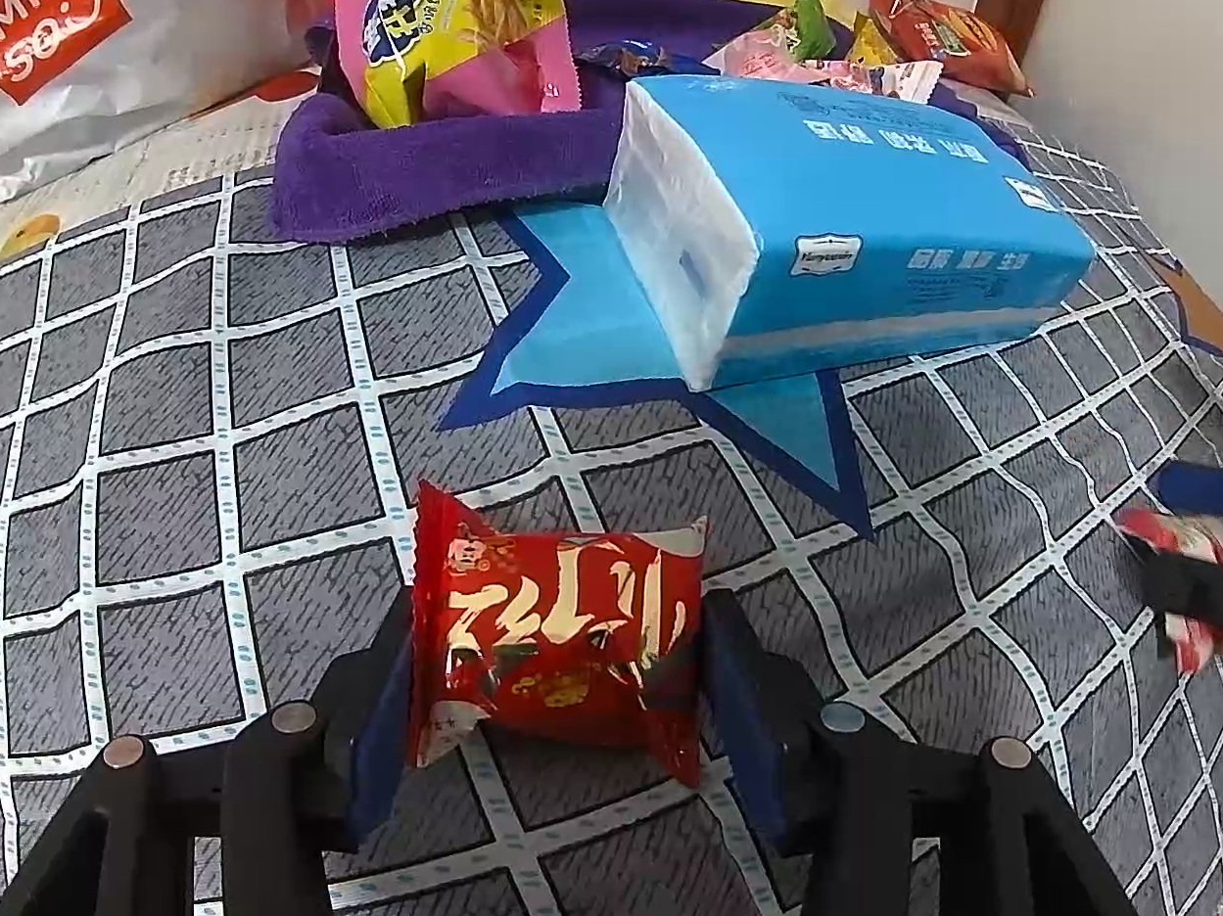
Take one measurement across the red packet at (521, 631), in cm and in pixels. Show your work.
Actual size ≈ 5.0 cm
Endpoints: (413, 624), (697, 644)
Apparent size = √((697 - 413)² + (644 - 624)²) = 285 px
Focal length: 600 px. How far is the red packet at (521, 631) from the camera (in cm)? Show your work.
Depth = focal length · actual size / apparent size = 600 · 5.0 / 285 = 10.5 cm
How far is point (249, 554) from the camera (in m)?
0.126
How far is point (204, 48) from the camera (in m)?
0.234
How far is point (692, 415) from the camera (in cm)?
15.5
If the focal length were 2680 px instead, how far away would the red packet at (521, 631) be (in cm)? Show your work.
Depth = focal length · actual size / apparent size = 2680 · 5.0 / 285 = 47.0 cm
